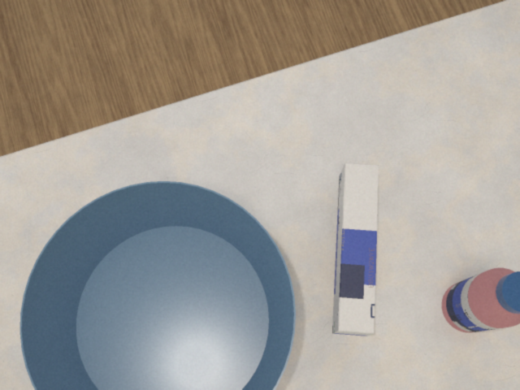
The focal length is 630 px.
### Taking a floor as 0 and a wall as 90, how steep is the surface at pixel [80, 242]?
77°

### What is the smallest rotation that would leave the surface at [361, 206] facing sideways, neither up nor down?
90°

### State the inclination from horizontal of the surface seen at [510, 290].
0°

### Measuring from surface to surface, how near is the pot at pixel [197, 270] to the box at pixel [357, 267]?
4.5 centimetres

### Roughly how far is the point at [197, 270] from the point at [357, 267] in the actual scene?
15.0 centimetres

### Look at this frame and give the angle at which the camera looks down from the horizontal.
75°

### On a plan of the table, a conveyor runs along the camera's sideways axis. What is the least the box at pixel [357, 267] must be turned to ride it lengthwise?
86°

